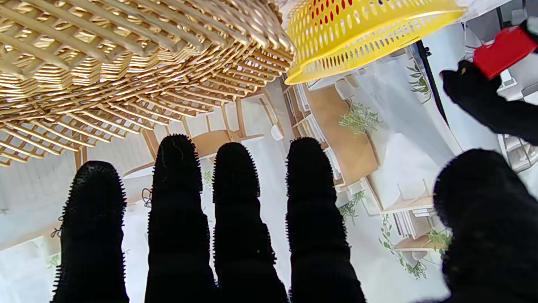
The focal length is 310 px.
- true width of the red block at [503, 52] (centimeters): 2.4
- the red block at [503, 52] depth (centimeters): 23.0
